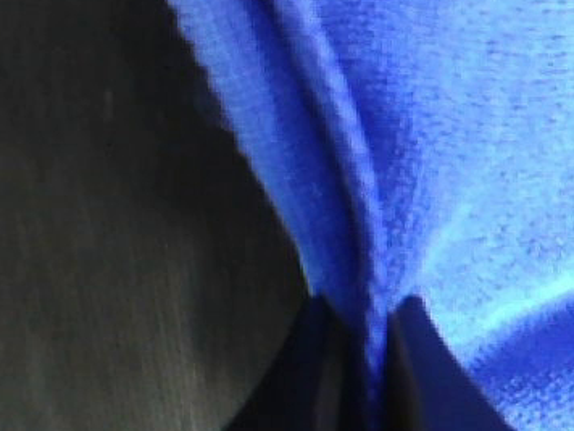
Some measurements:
**Question:** How much distance lies between the cloth at (523, 37) and pixel (508, 133), point to point? Reply in plain English.
**Answer:** Approximately 1.5 centimetres.

**Question:** How far is pixel (49, 84) from me, looking through this camera? Reply in plain English.
**Answer:** Maybe 10.8 centimetres.

**Question:** What is the distance between the camera and the cloth at (523, 37)? Reply in plain English.
**Answer:** Roughly 11.9 centimetres from the viewpoint.

**Question:** Report the point-to-point distance between pixel (350, 184) and pixel (552, 168). Reply in plain English.
**Answer:** That's roughly 3.9 centimetres.

**Question:** For this image, determine the depth of pixel (54, 2). Reply in plain English.
**Answer:** The depth is 10.3 centimetres.

**Question:** Find the distance between pixel (350, 184) and the camera. Reply in plain English.
**Answer:** Roughly 11.2 centimetres.

**Question:** Give the depth of pixel (552, 168) relative to the camera. Reply in plain English.
**Answer:** Its depth is about 12.9 centimetres.

**Question:** What distance is pixel (508, 133) from the camera at? Reply in plain English.
**Answer:** Somewhere near 12.3 centimetres.

